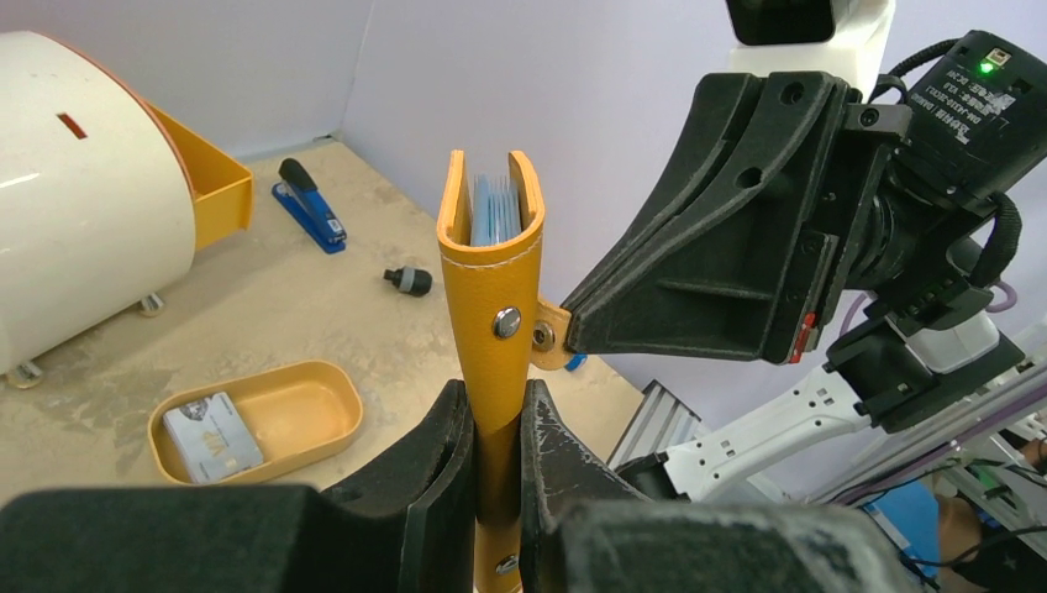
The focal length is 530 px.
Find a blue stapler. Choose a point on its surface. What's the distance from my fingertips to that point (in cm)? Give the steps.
Where the fingertips would meet: at (503, 391), depth ≈ 14.8 cm
Blue stapler: at (295, 192), depth ≈ 76.0 cm
Forward = object depth - fingertip depth = 76.0 - 14.8 = 61.2 cm
Right of the fingertips ≈ -33.2 cm
Down from the fingertips ≈ -18.2 cm
Straight-line distance = √(forward² + right² + down²) = √(61.2² + (-33.2)² + (-18.2)²) = 72.0 cm
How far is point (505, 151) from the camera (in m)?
0.842
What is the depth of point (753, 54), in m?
0.209
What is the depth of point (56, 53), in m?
0.425
